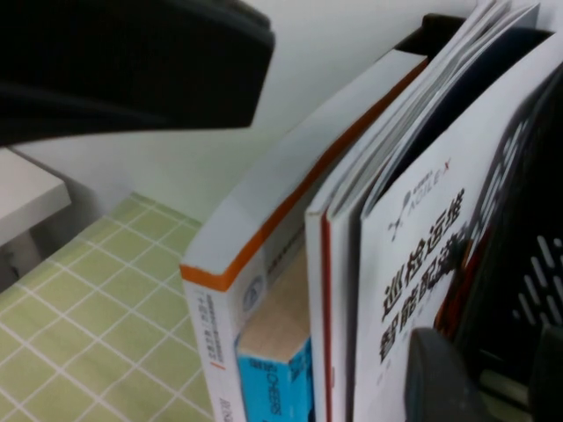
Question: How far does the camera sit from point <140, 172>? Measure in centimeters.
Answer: 58.5cm.

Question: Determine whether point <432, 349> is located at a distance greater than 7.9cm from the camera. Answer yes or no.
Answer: Yes.

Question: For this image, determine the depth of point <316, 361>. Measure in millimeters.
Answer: 186mm.

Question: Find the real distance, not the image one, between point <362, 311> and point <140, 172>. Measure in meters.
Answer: 0.453m.

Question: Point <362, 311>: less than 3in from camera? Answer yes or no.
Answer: No.

